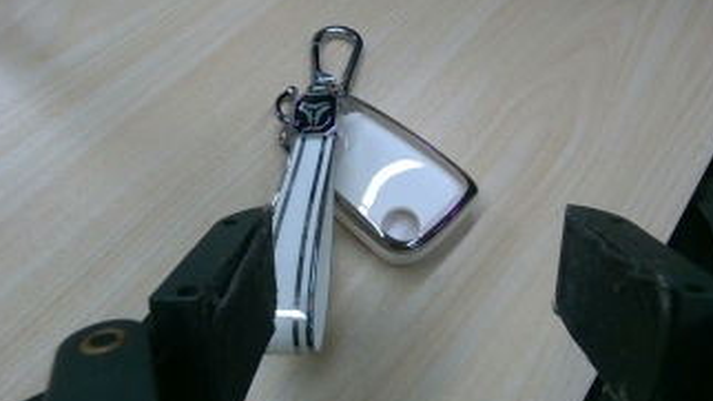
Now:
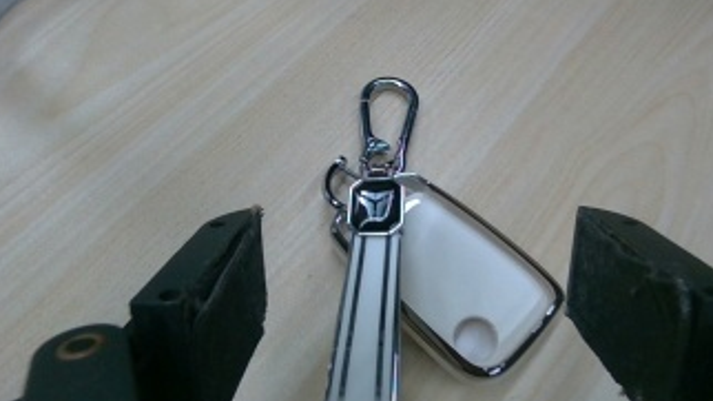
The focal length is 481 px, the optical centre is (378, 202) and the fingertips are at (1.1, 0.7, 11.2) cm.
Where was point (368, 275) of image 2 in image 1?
[304, 166]
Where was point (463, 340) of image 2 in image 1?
[389, 223]
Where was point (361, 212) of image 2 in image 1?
[302, 119]
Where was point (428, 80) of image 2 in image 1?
[373, 30]
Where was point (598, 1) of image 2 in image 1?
out of view
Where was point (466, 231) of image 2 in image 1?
[398, 141]
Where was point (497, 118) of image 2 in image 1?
[433, 58]
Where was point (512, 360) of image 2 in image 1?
[429, 235]
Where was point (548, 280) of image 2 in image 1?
[464, 176]
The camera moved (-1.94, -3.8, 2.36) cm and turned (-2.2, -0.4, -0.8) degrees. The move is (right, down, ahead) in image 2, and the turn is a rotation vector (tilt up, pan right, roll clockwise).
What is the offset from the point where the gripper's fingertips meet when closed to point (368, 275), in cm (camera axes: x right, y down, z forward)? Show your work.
Same point in image 1: (304, 166)
Lens distortion: small
With the camera's turn undone = (304, 166) rotated by (2.2, 0.4, 0.8) degrees = (308, 146)
Shift in y = 146 - 275 = -129 px
Pixels from centre = 146 - 202 = -56 px
Depth = (focal length * move down - pixels from centre * move ahead) / shift = (481 * (-3.8) - (-56) * 2.36) / (-129) = (-1827.8 - (-132.16)) / (-129) = -1695.64 / (-129) = 13.1 cm
Right of the camera = (x - centre x) * depth / focal length = (368 - 378) * 13.1 / 481 = -0.3 cm
Down from the camera = (y - centre y) * depth / focal length = (275 - 202) * 13.1 / 481 = 2.0 cm
From the fingertips = (right, down, depth) - fingertips = (-0.3, 2.0, 13.1) - (1.1, 0.7, 11.2) = (-1.4, 1.3, 1.9) cm
Would the fingertips close on that exact spot? no
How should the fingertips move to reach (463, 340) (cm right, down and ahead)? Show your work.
Same point in image 1: (389, 223)
Lens distortion: small
With the camera's turn undone = (389, 223) rotated by (2.2, 0.4, 0.8) degrees = (392, 205)
Shift in y = 205 - 340 = -135 px
Pixels from centre = 205 - 202 = 3 px
Depth = (focal length * move down - pixels from centre * move ahead) / shift = (481 * (-3.8) - 3 * 2.36) / (-135) = (-1827.8 - 7.08) / (-135) = -1834.88 / (-135) = 13.6 cm
Right of the camera = (x - centre x) * depth / focal length = (463 - 378) * 13.6 / 481 = 2.4 cm
Down from the camera = (y - centre y) * depth / focal length = (340 - 202) * 13.6 / 481 = 3.9 cm
From the fingertips = (right, down, depth) - fingertips = (2.4, 3.9, 13.6) - (1.1, 0.7, 11.2) = (1.3, 3.2, 2.4) cm
Would the fingertips close on that exact spot? no
